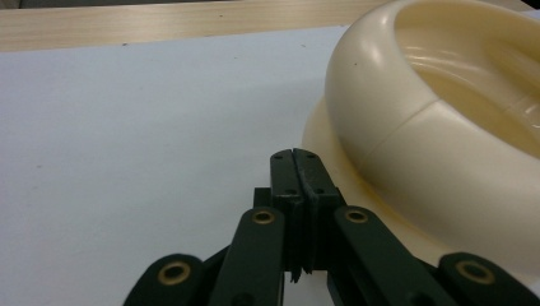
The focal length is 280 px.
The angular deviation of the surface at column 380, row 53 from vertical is 68°.
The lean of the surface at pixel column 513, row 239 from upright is 23°.
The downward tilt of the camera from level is 53°.
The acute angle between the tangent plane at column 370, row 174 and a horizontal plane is 89°.
